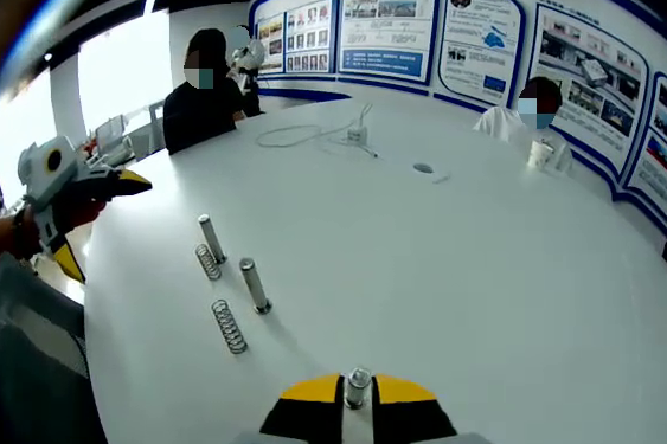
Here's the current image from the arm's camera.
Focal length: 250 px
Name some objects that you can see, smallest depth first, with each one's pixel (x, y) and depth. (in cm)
1. metal spring: [225, 319], 19.3 cm
2. metal spring: [204, 255], 24.1 cm
3. white power adapter: [358, 135], 48.1 cm
4. white paper cup: [540, 154], 53.6 cm

